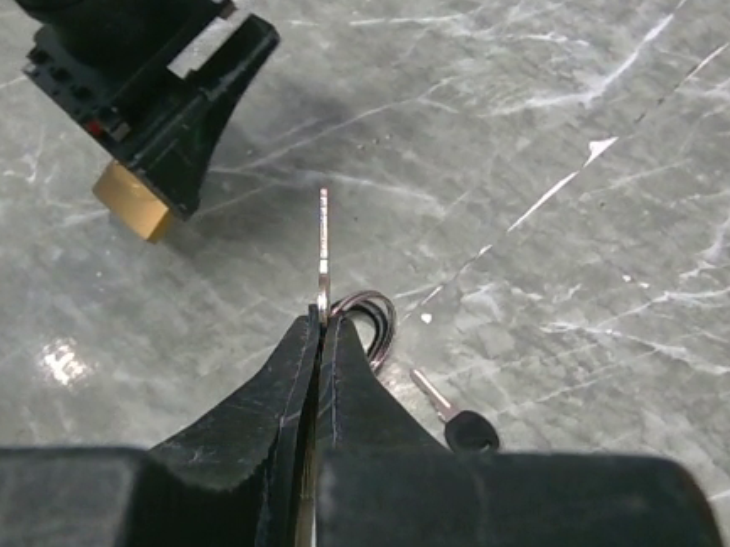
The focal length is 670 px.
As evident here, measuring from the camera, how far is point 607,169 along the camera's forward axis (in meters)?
0.42

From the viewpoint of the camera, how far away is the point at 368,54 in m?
0.47

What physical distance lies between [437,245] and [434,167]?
2.17 inches

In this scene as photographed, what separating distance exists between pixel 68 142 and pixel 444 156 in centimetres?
26.2

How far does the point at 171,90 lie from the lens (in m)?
0.32

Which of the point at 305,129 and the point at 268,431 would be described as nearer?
the point at 268,431

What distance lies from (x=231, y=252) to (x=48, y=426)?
14.8 centimetres

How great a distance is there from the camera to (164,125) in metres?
0.31

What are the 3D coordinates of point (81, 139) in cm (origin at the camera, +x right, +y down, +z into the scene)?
(-20.0, -9.5, 45.8)

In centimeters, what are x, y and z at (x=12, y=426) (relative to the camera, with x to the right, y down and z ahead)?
(-20.8, 9.0, 38.7)

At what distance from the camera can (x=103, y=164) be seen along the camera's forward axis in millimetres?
448

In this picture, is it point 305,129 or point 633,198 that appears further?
point 305,129

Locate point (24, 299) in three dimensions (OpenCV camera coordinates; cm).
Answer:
(-21.7, 1.7, 41.6)

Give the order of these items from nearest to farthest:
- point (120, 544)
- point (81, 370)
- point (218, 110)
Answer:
point (120, 544) < point (218, 110) < point (81, 370)

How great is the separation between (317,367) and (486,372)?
0.28 m

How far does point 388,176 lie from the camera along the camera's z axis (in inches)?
17.00

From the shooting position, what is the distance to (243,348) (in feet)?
1.30

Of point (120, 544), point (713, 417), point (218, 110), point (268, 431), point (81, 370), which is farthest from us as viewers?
point (81, 370)

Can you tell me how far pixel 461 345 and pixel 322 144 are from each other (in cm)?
16.3

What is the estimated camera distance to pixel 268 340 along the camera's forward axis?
15.62 inches

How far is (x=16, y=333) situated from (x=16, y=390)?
3.7 centimetres

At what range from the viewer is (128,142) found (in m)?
0.31

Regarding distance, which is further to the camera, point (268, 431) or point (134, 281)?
point (134, 281)
